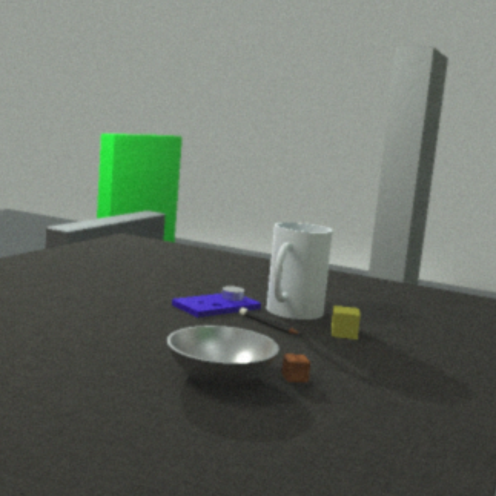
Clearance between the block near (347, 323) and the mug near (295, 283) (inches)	1.7 inches
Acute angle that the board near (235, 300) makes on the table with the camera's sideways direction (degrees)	39°
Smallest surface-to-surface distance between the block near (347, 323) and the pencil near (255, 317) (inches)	1.6 inches
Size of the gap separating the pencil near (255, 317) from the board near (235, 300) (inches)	0.4 inches
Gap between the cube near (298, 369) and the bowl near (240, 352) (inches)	0.6 inches
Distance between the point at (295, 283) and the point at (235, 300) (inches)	3.5 inches
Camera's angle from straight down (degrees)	79°
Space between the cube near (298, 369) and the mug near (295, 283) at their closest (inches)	6.9 inches
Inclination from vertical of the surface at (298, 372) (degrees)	0°
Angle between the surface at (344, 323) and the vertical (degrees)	0°
